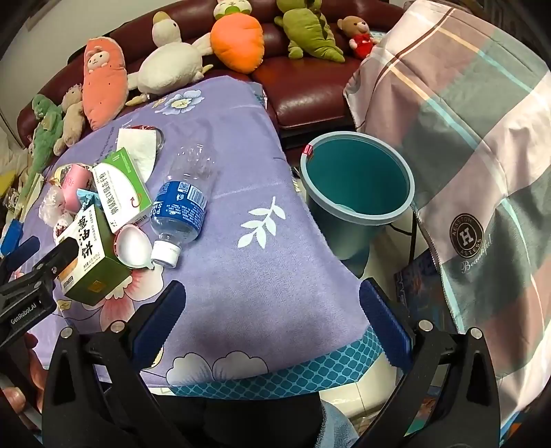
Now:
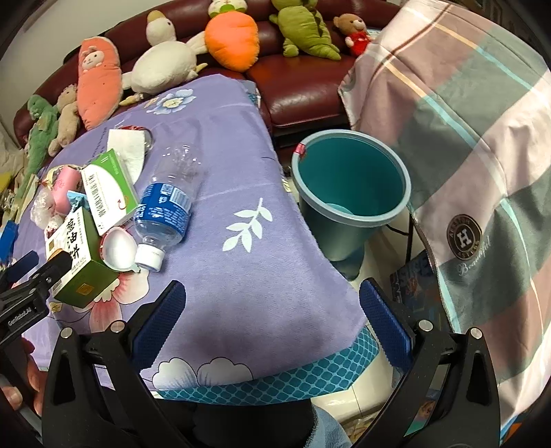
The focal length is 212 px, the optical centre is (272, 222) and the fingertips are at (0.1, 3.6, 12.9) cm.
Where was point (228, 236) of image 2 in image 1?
[243, 233]
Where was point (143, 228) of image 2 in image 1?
[159, 225]
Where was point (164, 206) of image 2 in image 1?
[181, 203]
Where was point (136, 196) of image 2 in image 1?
[149, 194]
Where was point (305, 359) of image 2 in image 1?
[319, 352]
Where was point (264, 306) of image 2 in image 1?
[280, 301]
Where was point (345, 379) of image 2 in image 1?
[355, 371]
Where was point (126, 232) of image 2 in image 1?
[139, 230]
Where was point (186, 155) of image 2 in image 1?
[200, 154]
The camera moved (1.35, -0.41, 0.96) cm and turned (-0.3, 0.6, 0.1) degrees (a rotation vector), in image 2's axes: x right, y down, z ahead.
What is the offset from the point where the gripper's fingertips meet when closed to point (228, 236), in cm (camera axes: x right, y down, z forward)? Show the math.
In image 1: (243, 233)
Lens distortion: small
Without the rotation = (243, 233) rotated by (0.3, -0.6, -0.1) degrees = (241, 232)
Parallax in x = 241 − 228 = 13 px
Pixels from centre = 241 − 272 = -31 px
Depth = (focal length × move right − pixels from centre × move ahead) ÷ parallax = (212 × 1.35 − (-31) × 0.96) ÷ 13 = (286.2 − (-29.76)) ÷ 13 = 315.96 ÷ 13 = 24.3 cm
Right of the camera = (x − centre x) × depth ÷ focal length = (228 − 272) × 24.3 ÷ 212 = -5.0 cm
Down from the camera = (y − centre y) × depth ÷ focal length = (236 − 222) × 24.3 ÷ 212 = 1.6 cm
Offset = (right, down, depth) − fingertips = (-5.0, 1.6, 24.3) − (0.1, 3.6, 12.9) = (-5.1, -2.0, 11.4) cm
Between the fingers? no
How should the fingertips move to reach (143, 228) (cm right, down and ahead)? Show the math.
In image 1: (159, 225)
Lens distortion: too large to triangulate
Depth by eye ≈ 19.3 cm
Right of the camera ≈ -13.5 cm
Down from the camera ≈ 0.7 cm
Offset = (right, down, depth) − fingertips = (-13.5, 0.7, 19.3) − (0.1, 3.6, 12.9) = (-13.6, -2.9, 6.4) cm
Between the fingers? no
